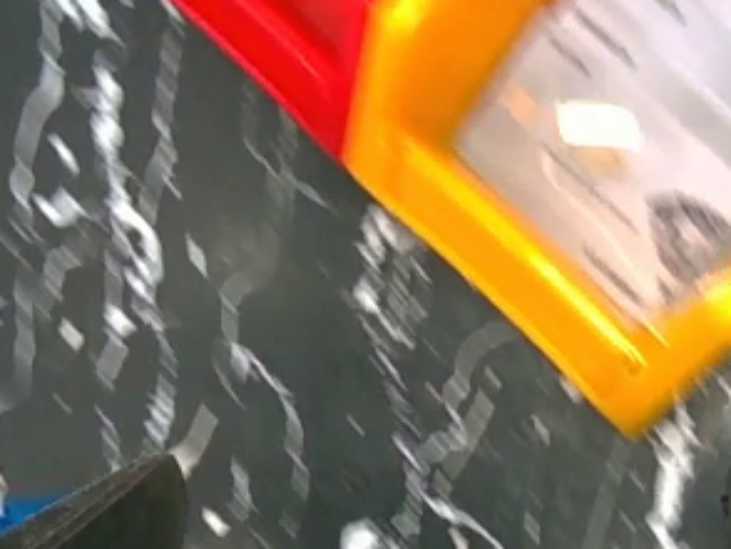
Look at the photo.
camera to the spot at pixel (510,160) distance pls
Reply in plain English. The spot at pixel (510,160) appears at a camera distance of 31.0 cm.
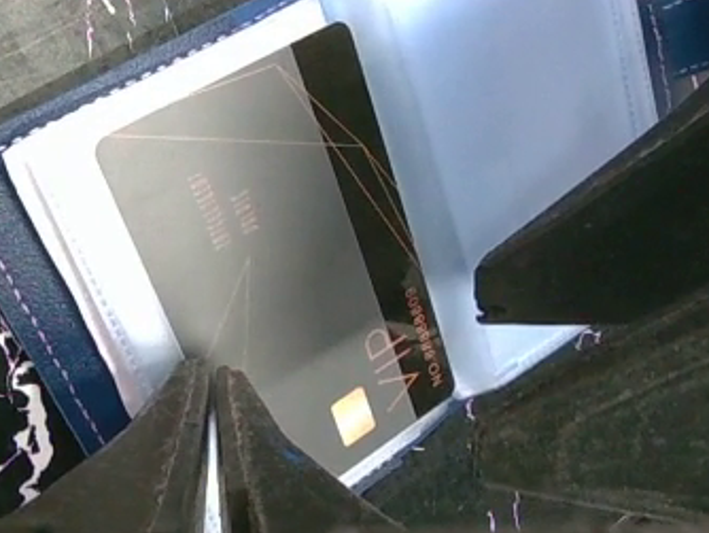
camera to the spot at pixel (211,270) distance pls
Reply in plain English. The spot at pixel (211,270) appears at a camera distance of 14.7 cm.
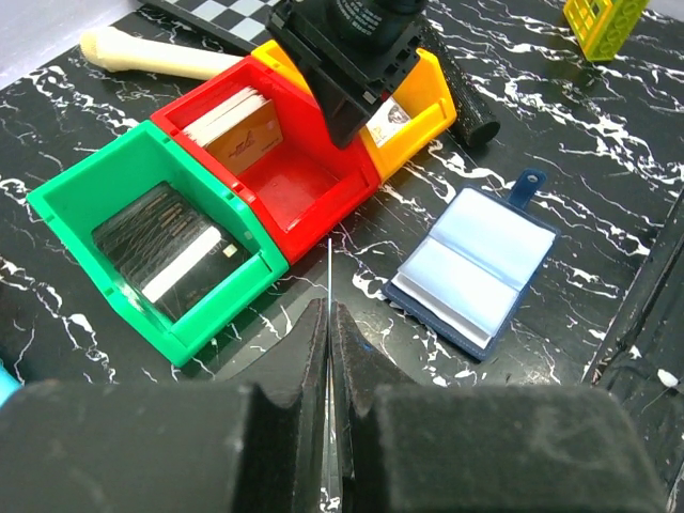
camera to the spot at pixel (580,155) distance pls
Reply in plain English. The spot at pixel (580,155) appears at a camera distance of 44.7 cm.
